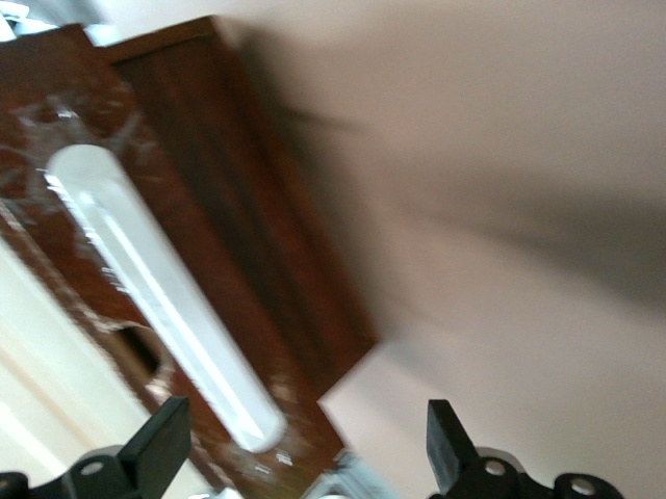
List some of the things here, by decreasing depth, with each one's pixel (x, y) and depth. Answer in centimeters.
brown wooden door: [178, 109], 31.7 cm
white door handle: [92, 183], 24.2 cm

